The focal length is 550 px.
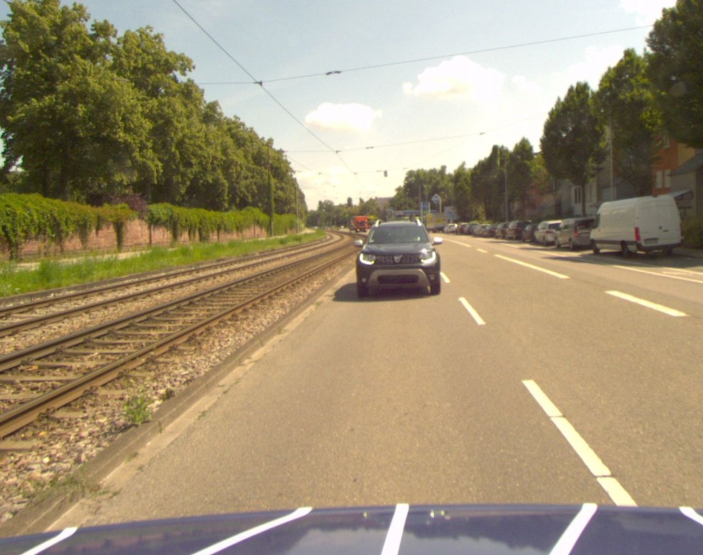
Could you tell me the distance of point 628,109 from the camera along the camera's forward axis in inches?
1286

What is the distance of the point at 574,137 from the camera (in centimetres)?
4255

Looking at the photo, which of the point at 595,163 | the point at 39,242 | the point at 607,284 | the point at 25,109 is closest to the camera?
the point at 607,284

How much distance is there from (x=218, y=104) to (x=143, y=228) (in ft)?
89.4

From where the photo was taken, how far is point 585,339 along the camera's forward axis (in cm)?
735

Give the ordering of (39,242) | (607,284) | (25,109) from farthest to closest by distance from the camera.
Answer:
(25,109) > (39,242) > (607,284)

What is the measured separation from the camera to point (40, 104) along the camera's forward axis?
32.3 metres

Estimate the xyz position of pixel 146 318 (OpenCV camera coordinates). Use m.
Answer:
(-3.60, 0.70, 10.45)

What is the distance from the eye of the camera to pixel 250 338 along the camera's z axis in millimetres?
8582

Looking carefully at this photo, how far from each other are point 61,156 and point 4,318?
25451 millimetres

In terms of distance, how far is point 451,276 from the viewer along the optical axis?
54.3 ft

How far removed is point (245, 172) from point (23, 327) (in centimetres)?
6163

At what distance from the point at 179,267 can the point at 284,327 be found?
13.8 metres

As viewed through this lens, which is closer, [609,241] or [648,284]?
[648,284]

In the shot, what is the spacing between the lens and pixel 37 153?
3285 cm

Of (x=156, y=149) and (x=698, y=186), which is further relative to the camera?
(x=156, y=149)

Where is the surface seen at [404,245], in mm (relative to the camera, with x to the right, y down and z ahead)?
(1345, -787, 13388)

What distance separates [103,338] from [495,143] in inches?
2723

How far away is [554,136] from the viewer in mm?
42594

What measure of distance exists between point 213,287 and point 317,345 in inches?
352

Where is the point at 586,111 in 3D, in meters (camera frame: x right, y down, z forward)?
(18.84, -13.18, 41.46)

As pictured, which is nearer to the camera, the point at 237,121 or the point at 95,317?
the point at 95,317

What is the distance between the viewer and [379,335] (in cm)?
835
